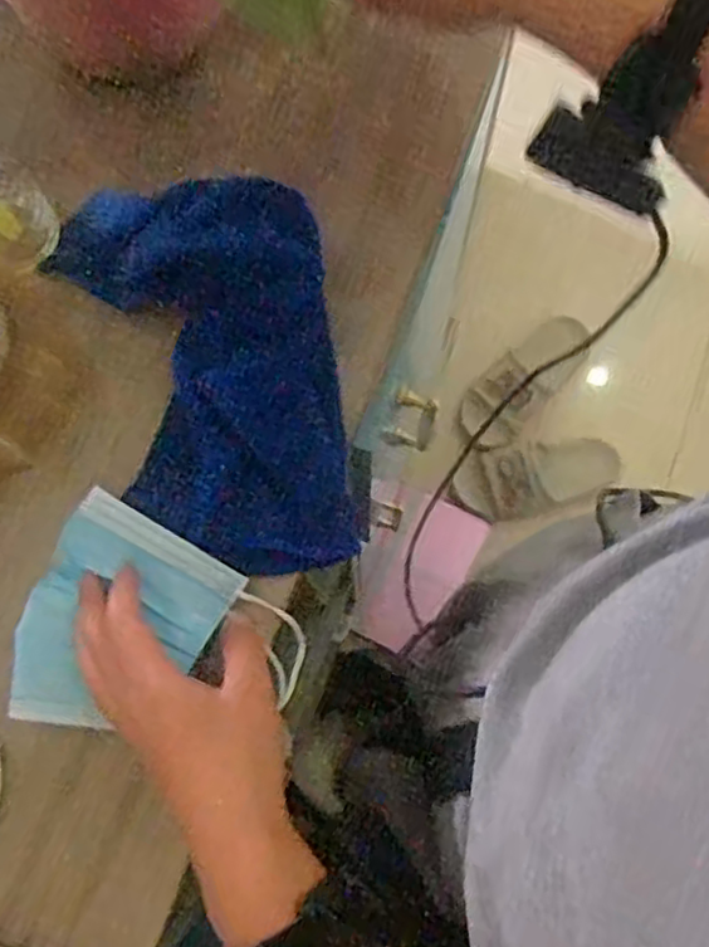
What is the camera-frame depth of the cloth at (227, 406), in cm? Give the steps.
Edge pixels: (191, 179), (246, 577)
True span across the line of sight ≈ 22.1 cm
Apparent span = √((246 − 191)² + (577 − 179)²) = 402 px
Focal length ≈ 820 px
Depth = focal length × true span ÷ apparent span = 820 × 22.1 ÷ 402 = 45.1 cm
